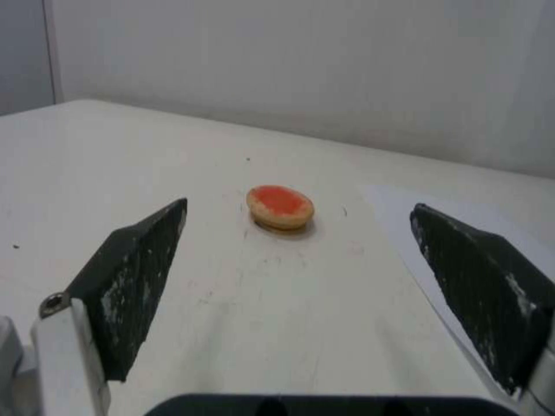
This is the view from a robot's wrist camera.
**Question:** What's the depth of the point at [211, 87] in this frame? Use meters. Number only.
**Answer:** 0.610

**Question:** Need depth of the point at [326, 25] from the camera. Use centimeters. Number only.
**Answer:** 54.6

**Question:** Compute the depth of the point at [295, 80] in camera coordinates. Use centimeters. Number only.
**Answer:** 58.6

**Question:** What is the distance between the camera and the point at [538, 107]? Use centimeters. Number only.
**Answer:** 58.9

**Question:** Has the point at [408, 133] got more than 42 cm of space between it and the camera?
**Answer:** yes

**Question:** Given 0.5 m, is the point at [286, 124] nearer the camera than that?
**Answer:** no

